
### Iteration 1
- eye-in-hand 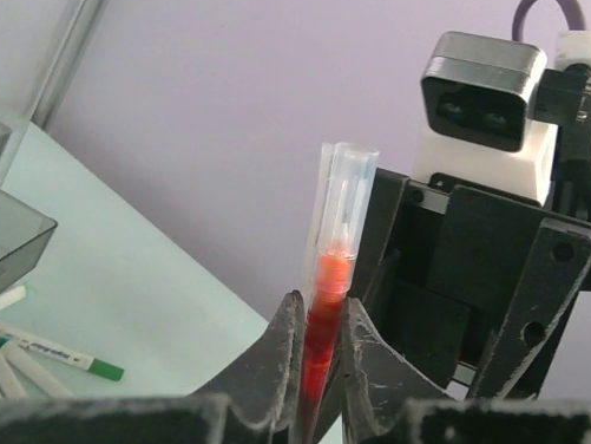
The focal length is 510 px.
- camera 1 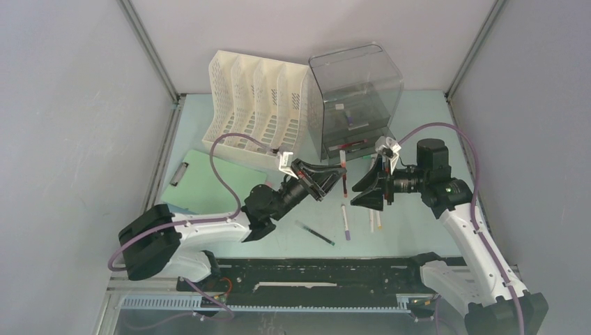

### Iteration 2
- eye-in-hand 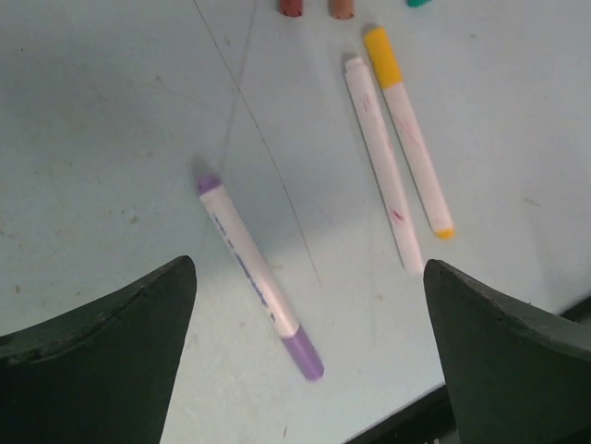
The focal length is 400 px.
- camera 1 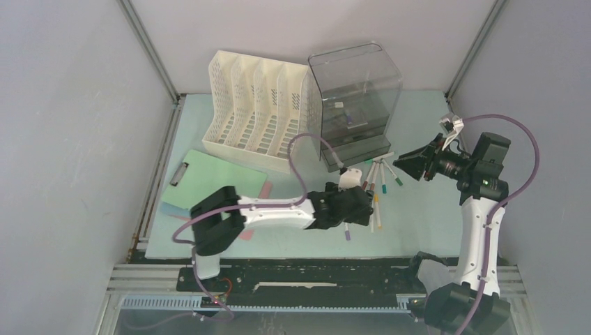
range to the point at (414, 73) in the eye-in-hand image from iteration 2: 0.22 m.
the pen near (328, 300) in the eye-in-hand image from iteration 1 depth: 0.14 m.
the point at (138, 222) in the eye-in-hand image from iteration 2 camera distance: 0.20 m.
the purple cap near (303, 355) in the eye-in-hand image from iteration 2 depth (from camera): 0.21 m.
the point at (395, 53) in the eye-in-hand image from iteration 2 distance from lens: 0.22 m.
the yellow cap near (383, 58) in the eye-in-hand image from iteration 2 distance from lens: 0.21 m.
